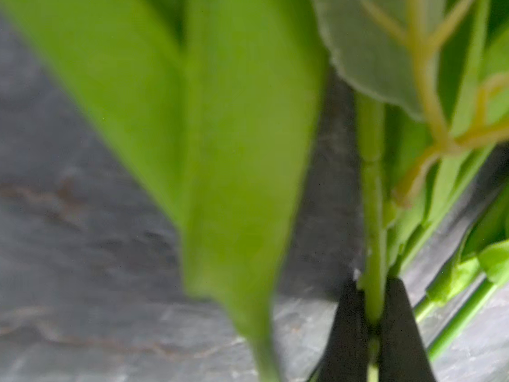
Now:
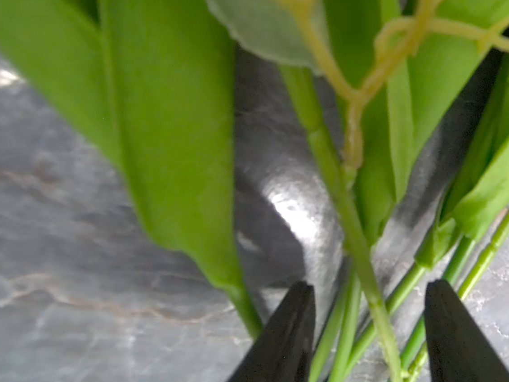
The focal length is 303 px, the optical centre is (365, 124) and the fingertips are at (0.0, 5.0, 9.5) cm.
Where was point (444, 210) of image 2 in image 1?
[466, 249]
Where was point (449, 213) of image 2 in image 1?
[471, 254]
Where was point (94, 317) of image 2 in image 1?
[85, 356]
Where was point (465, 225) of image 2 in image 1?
[490, 269]
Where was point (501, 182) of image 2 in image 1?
out of view
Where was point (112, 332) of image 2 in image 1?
[102, 371]
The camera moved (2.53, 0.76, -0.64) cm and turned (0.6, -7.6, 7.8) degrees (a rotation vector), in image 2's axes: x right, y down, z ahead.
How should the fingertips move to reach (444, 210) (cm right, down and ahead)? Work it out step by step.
Same point in image 1: (466, 249)
Lens distortion: small
With the camera's turn undone = (466, 249) rotated by (-0.6, 7.6, -7.8) degrees = (531, 242)
Parallax in x = 531 - 444 = 87 px
Pixels from centre = 531 - 365 = 166 px
Depth = (focal length * move right - pixels from centre * move ahead) / parallax = (303 * 2.53 - 166 * (-0.64)) / 87 = (766.59 - (-106.24)) / 87 = 872.83 / 87 = 10.0 cm
Right of the camera = (x - centre x) * depth / focal length = (444 - 365) * 10.0 / 303 = 2.6 cm
Down from the camera = (y - centre y) * depth / focal length = (210 - 124) * 10.0 / 303 = 2.8 cm
From the fingertips = (right, down, depth) - fingertips = (2.6, 2.8, 10.0) - (0.0, 5.0, 9.5) = (2.6, -2.2, 0.5) cm
Between the fingers? no
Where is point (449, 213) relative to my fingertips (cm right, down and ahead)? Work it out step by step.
Same point in image 1: (471, 254)
Lens distortion: small
With the camera's turn undone = (471, 254) rotated by (-0.6, 7.6, -7.8) degrees = (538, 247)
Parallax in x = 538 - 449 = 89 px
Pixels from centre = 538 - 365 = 173 px
Depth = (focal length * move right - pixels from centre * move ahead) / parallax = (303 * 2.53 - 173 * (-0.64)) / 89 = (766.59 - (-110.72)) / 89 = 877.31 / 89 = 9.9 cm
Right of the camera: about 2.7 cm
Down from the camera: about 2.7 cm
From the fingertips = (right, down, depth) - fingertips = (2.7, 2.7, 9.9) - (0.0, 5.0, 9.5) = (2.7, -2.3, 0.4) cm
Between the fingers? no
